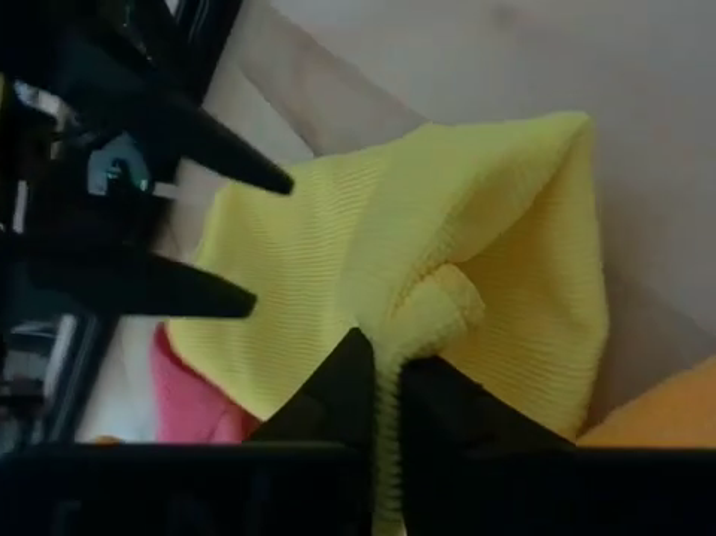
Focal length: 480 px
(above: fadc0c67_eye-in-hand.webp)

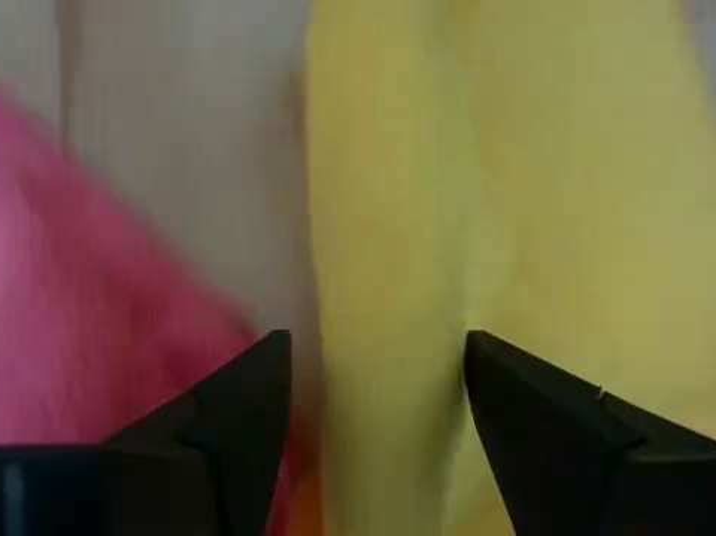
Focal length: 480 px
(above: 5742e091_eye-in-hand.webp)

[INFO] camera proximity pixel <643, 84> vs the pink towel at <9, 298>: The pink towel at <9, 298>
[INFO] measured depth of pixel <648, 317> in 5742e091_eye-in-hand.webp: 15.9 cm
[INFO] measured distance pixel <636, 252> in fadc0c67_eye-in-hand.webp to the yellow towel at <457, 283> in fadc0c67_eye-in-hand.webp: 6.7 cm
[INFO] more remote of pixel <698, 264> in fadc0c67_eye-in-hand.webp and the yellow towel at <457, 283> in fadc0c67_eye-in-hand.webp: Pixel <698, 264> in fadc0c67_eye-in-hand.webp
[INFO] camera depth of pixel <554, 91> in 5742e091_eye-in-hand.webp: 17.6 cm
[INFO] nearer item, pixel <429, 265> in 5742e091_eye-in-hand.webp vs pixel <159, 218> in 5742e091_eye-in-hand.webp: Pixel <429, 265> in 5742e091_eye-in-hand.webp
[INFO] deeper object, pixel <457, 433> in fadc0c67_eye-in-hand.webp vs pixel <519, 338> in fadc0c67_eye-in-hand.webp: Pixel <519, 338> in fadc0c67_eye-in-hand.webp
